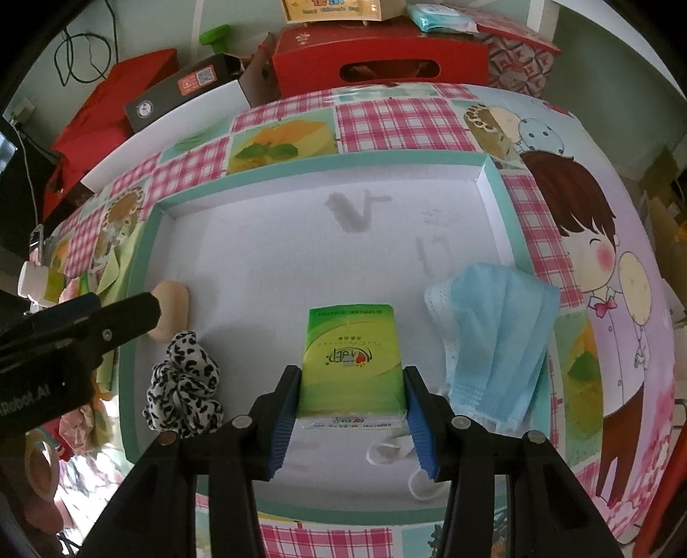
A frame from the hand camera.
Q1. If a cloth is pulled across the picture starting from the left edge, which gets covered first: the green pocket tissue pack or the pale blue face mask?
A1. the green pocket tissue pack

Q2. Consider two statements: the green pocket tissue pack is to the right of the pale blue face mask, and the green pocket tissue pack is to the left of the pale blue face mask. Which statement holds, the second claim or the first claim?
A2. the second claim

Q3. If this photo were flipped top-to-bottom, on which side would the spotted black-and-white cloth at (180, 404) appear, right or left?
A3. left

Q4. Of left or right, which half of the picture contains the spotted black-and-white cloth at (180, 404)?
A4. left

